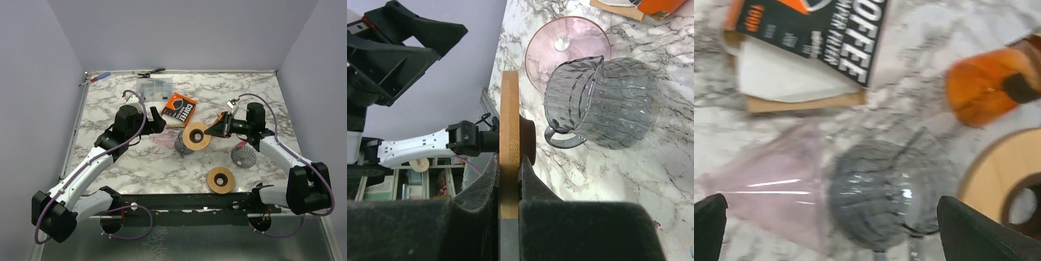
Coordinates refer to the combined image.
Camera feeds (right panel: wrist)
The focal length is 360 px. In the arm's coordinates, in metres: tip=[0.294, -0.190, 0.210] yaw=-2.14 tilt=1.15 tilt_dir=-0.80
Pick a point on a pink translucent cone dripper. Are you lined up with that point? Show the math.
Pink translucent cone dripper: at (771, 190)
Where the gripper would land if it went straight down: (739, 222)
Gap right in the image ≈ 0.027 m
Gap up in the image ≈ 0.029 m
Image right, in the arm's axes = (cos(yaw), sin(yaw)) = (cos(-2.14), sin(-2.14)) = (-0.539, -0.842)
Image up, in the arm's axes = (-sin(yaw), cos(yaw)) = (0.842, -0.539)
Move = gap right × image right + gap up × image up = 0.027 × (-0.539, -0.842) + 0.029 × (0.842, -0.539) = (0.010, -0.038) m
Target = tip + move = (0.294, -0.190) + (0.010, -0.038) = (0.304, -0.228) m
Length of the move = √(0.010² + (-0.038)²) = 0.039 m
Lined up (within 0.02 m)? 0.039 ≥ 0.02, so no
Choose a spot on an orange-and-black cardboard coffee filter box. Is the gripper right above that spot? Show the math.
Orange-and-black cardboard coffee filter box: at (817, 17)
Where the gripper would land if it went straight down: (739, 222)
Gap right in the image ≈ 0.045 m
Gap up in the image ≈ 0.181 m
Image right, in the arm's axes = (cos(yaw), sin(yaw)) = (cos(-2.14), sin(-2.14)) = (-0.539, -0.842)
Image up, in the arm's axes = (-sin(yaw), cos(yaw)) = (0.842, -0.539)
Move = gap right × image right + gap up × image up = 0.045 × (-0.539, -0.842) + 0.181 × (0.842, -0.539) = (0.128, -0.135) m
Target = tip + move = (0.294, -0.190) + (0.128, -0.135) = (0.422, -0.325) m
Length of the move = √(0.128² + (-0.135)²) = 0.186 m
Lined up (within 0.02 m)? 0.186 ≥ 0.02, so no
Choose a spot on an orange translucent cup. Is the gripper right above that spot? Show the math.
Orange translucent cup: at (1000, 81)
Where the gripper would land if it went straight down: (739, 222)
Gap right in the image ≈ 0.262 m
Gap up in the image ≈ 0.159 m
Image right, in the arm's axes = (cos(yaw), sin(yaw)) = (cos(-2.14), sin(-2.14)) = (-0.539, -0.842)
Image up, in the arm's axes = (-sin(yaw), cos(yaw)) = (0.842, -0.539)
Move = gap right × image right + gap up × image up = 0.262 × (-0.539, -0.842) + 0.159 × (0.842, -0.539) = (-0.007, -0.306) m
Target = tip + move = (0.294, -0.190) + (-0.007, -0.306) = (0.287, -0.496) m
Length of the move = √((-0.007)² + (-0.306)²) = 0.306 m
Lined up (within 0.02 m)? 0.306 ≥ 0.02, so no
